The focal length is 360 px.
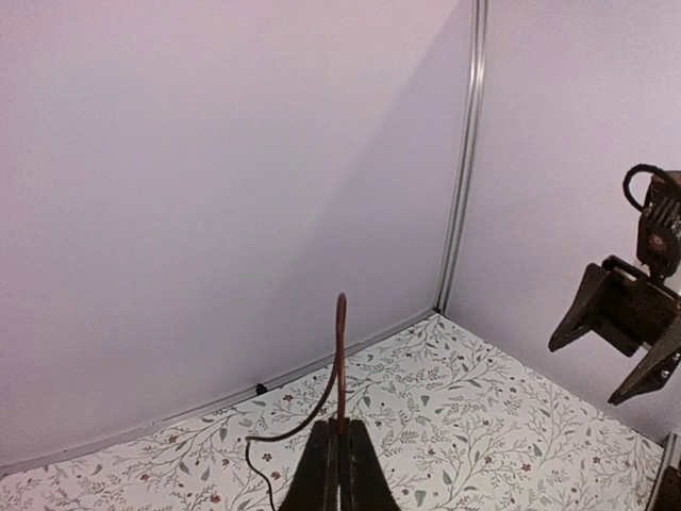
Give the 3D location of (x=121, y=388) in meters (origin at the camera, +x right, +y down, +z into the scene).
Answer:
(-0.368, 0.235, 0.515)

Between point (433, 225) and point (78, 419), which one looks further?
point (433, 225)

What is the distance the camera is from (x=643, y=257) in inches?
7.92

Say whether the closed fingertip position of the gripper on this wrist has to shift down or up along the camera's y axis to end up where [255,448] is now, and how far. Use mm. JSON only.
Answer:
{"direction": "down", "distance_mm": 288}

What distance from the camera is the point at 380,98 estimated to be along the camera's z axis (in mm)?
639

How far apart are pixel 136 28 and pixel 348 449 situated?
505 millimetres

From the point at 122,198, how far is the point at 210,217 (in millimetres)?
138

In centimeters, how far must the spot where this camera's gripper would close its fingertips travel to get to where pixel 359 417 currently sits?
60.0

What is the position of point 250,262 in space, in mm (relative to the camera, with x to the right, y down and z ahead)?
(-145, 20, 597)

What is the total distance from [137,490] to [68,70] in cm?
61.3

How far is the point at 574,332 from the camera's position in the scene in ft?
0.82

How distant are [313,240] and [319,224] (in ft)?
0.10

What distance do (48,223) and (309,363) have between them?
0.59 meters

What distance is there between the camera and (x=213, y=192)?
1.685 feet

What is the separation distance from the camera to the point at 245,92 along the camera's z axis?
48.5 centimetres

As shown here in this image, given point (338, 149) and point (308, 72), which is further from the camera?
point (338, 149)

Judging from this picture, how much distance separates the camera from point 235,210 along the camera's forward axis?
548mm

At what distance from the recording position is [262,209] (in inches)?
22.68

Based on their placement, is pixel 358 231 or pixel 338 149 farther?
pixel 358 231

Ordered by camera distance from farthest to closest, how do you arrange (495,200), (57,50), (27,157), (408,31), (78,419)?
(495,200) → (408,31) → (78,419) → (27,157) → (57,50)

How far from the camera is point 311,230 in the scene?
0.65m

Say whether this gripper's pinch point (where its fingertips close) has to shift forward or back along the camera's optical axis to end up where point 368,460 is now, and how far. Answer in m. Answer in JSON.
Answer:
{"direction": "back", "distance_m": 0.022}

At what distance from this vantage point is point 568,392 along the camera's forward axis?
673 millimetres

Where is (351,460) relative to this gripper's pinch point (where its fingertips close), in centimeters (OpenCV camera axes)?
(0.3, -0.5, -2.2)

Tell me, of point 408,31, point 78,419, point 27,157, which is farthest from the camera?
point 408,31

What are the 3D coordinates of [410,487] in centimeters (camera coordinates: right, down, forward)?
(11.8, 38.1, 49.3)

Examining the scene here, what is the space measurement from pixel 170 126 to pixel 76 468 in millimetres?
587
